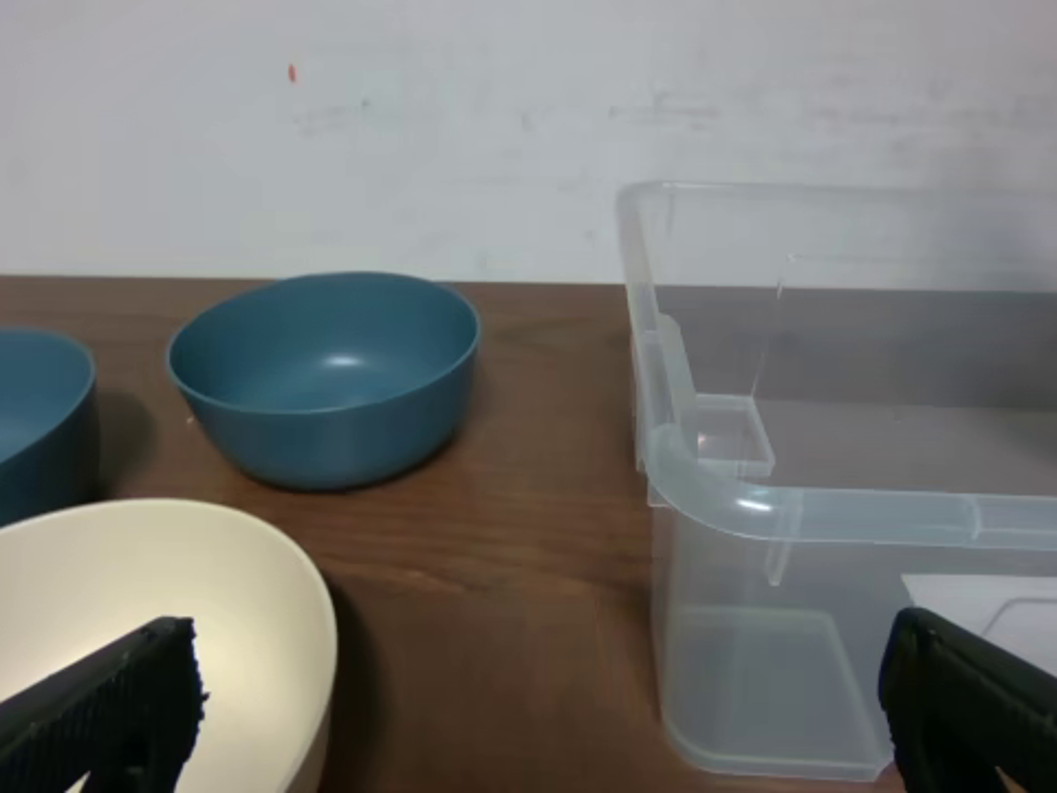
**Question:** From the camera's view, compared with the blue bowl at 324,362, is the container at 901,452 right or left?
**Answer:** right

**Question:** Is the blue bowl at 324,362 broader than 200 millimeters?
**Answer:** no

